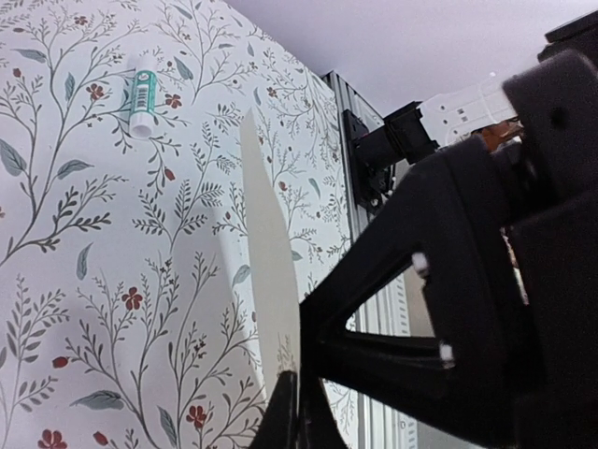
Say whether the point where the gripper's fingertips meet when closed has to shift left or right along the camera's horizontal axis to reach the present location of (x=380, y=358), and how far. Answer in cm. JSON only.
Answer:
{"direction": "right", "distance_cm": 2.3}

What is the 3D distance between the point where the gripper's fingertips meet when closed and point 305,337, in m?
0.016

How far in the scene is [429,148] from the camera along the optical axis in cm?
40.3

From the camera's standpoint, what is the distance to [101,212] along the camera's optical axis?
18.3 centimetres

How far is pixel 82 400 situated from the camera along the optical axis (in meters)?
0.130

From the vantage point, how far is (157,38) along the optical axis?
27.3 cm

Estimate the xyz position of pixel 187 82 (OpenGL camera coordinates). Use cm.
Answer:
(-10.9, 13.7, -28.5)

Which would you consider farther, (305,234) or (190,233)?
(305,234)

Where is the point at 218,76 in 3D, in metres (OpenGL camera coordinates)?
(-0.087, 0.160, -0.324)

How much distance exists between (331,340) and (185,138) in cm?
22.2

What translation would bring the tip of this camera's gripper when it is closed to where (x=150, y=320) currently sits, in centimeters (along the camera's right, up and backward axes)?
(-9.4, -1.2, -9.0)

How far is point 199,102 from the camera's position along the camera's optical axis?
0.288 metres

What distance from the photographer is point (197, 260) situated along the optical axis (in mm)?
227

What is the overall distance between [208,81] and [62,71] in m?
0.156

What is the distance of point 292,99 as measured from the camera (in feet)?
1.400

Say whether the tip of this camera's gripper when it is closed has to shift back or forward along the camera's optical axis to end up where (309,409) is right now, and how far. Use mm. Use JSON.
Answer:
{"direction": "back", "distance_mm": 24}

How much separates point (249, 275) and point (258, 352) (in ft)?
0.207

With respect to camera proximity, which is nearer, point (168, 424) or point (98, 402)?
point (98, 402)

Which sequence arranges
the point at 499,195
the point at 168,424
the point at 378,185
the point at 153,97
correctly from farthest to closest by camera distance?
1. the point at 378,185
2. the point at 153,97
3. the point at 168,424
4. the point at 499,195

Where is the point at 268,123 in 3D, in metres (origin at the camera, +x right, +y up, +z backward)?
(-0.033, 0.114, -0.360)

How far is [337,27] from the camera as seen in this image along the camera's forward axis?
510 mm

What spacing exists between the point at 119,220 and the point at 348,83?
571 millimetres

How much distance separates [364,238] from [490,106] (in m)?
0.316

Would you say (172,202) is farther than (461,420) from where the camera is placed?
Yes

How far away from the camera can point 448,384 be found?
0.063 meters

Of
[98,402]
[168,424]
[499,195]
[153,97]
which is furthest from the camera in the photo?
[153,97]
